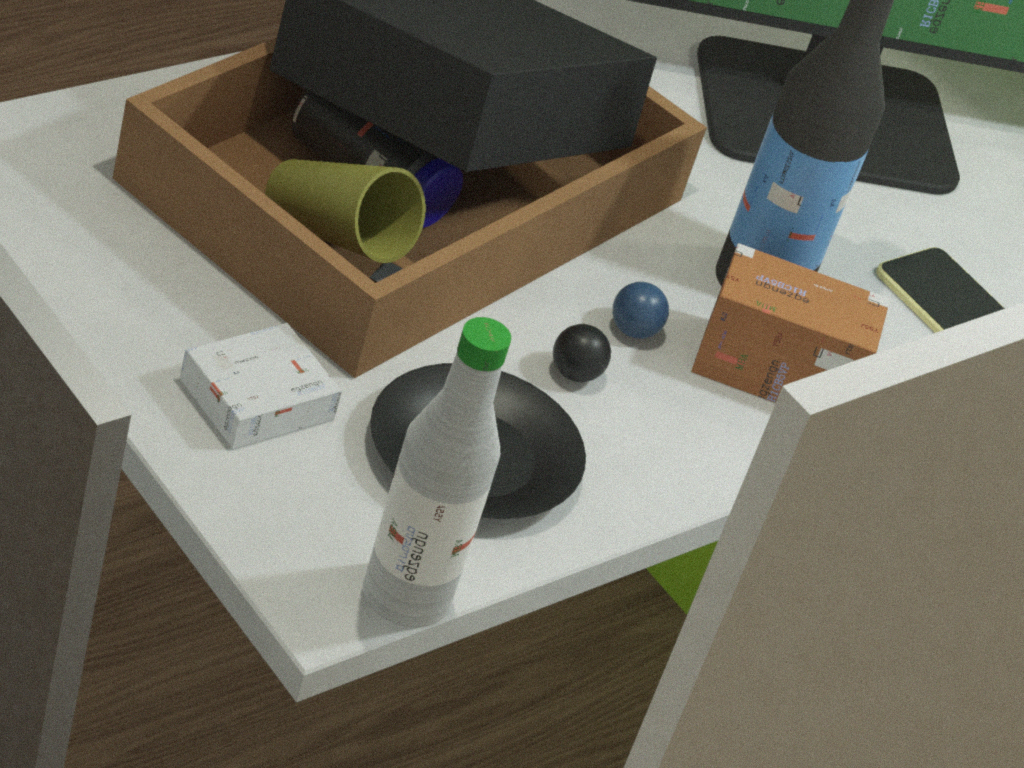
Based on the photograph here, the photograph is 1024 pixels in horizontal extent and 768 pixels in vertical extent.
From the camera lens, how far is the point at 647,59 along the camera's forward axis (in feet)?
6.507

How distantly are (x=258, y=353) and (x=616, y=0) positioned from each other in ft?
2.113

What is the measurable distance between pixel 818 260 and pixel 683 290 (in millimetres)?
106

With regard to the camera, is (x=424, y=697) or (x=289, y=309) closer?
(x=289, y=309)

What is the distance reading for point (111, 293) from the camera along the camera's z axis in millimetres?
1847

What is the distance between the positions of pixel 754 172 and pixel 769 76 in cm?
29.6

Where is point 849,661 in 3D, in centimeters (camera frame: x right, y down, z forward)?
(18.0, 14.8, 138.7)

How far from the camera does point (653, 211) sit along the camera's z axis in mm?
2063

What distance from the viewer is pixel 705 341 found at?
6.279 ft

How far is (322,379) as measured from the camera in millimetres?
1791

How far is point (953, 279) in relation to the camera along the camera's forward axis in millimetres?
2086

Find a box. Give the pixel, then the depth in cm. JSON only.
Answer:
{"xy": [785, 325], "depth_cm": 188.6}

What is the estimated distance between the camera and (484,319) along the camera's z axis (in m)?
1.560

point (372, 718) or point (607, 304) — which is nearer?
point (607, 304)

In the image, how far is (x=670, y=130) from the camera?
205.2cm

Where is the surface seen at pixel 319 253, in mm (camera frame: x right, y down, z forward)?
(-135, -91, 1816)

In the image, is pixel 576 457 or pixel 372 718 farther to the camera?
pixel 372 718

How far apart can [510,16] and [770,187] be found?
0.241 metres
